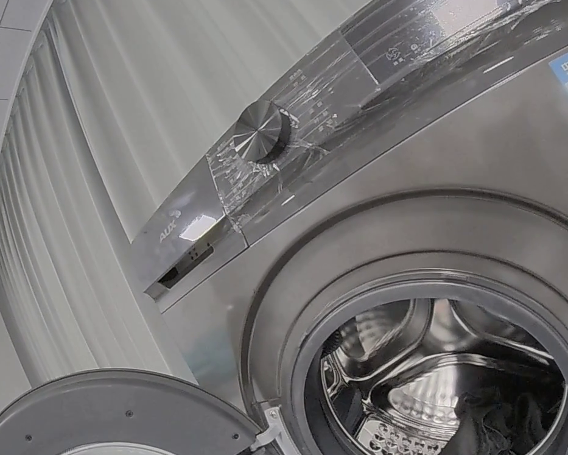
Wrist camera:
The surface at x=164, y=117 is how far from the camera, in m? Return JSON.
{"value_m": 1.108}
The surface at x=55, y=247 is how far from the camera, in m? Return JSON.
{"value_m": 1.677}
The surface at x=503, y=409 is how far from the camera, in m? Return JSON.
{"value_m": 0.359}
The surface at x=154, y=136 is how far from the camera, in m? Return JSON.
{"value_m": 1.133}
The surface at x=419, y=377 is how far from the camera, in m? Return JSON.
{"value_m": 0.533}
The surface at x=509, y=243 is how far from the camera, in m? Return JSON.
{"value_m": 0.214}
